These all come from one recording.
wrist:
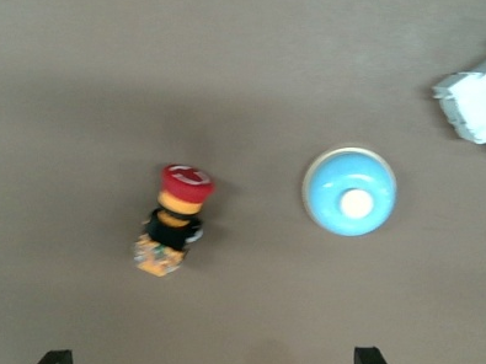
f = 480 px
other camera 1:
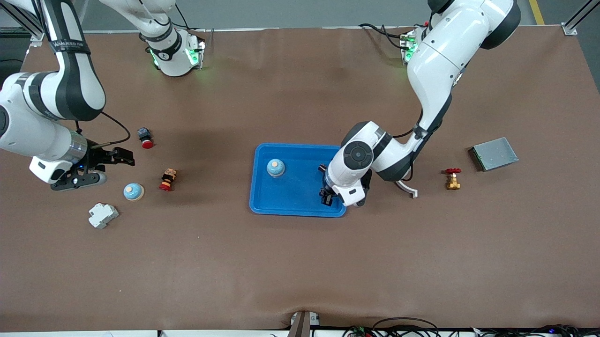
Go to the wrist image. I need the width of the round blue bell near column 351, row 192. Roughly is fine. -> 6 cm.
